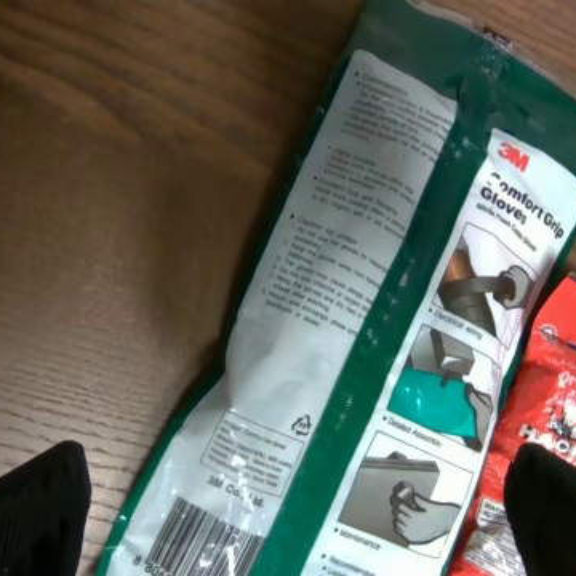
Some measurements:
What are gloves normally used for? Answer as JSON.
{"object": "gloves", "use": "protecting the hands and improving grip"}
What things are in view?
A green and white pack of 3M gloves, a red packet and a brown wooden surface are in view, with dark gripper fingers at the edges.
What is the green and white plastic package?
It is a pack of 3M Comfort Grip gloves.
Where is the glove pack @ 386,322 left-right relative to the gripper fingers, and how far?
right by 3.7cm
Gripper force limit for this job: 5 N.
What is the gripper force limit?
The gripper force limit is 5 N.
